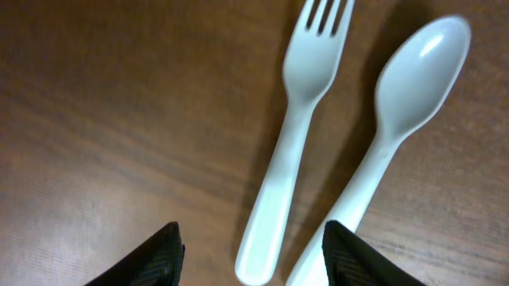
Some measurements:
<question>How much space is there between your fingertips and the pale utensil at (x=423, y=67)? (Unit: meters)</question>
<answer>0.111 m</answer>
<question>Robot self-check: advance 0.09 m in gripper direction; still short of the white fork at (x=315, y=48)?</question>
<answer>no</answer>
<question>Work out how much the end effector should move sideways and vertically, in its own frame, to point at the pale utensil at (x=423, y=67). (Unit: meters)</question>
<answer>right by 0.081 m, up by 0.051 m</answer>
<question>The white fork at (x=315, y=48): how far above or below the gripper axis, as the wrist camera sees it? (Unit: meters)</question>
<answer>up by 0.059 m</answer>
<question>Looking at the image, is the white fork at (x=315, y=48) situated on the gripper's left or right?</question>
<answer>right</answer>
